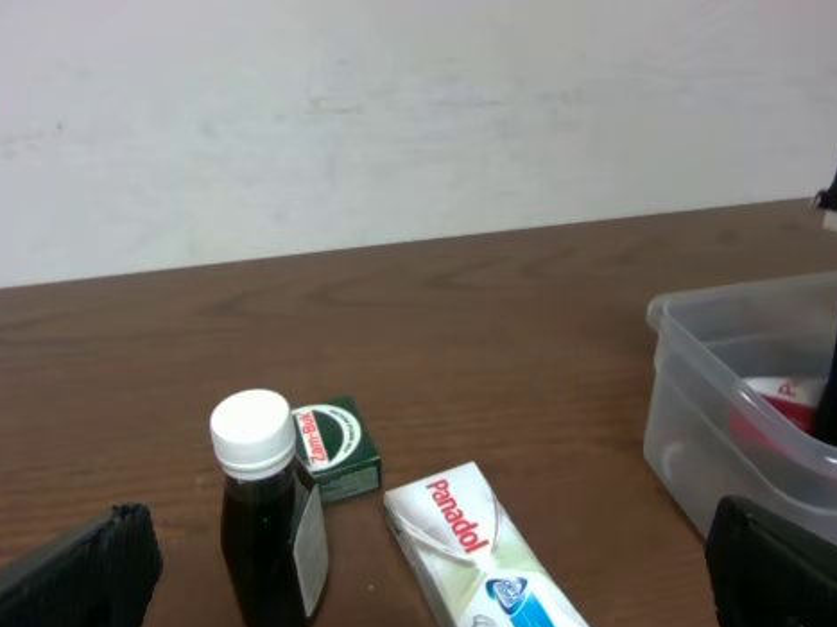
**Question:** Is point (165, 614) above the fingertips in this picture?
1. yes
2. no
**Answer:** 2

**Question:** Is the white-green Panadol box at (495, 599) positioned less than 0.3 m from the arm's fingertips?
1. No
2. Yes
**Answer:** 2

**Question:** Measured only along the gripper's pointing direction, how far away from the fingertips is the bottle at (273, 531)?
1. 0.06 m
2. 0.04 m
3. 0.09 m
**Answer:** 3

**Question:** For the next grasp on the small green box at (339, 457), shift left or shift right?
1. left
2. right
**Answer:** 1

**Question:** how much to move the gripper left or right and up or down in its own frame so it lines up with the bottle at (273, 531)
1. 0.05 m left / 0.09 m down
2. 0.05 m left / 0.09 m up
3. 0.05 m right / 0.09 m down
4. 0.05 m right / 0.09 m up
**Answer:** 1

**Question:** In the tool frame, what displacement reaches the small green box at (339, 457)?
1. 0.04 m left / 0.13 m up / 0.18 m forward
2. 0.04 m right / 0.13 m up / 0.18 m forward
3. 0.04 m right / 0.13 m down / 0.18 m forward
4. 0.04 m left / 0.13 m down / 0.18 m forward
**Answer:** 4

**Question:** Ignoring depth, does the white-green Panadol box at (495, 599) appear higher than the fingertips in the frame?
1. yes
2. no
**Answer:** 2

